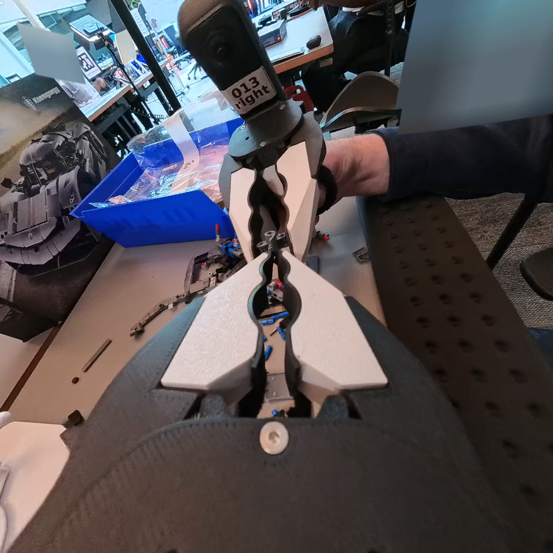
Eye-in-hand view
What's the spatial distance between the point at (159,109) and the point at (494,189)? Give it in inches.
approx 161.2 inches
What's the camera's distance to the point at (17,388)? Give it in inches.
Maybe 13.4 inches.
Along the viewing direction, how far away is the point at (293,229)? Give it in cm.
15.4 centimeters from the camera.
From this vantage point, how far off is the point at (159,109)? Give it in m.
3.188 meters from the camera.
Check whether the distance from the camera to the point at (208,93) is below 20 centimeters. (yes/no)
no
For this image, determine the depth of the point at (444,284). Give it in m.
The depth is 0.216 meters.
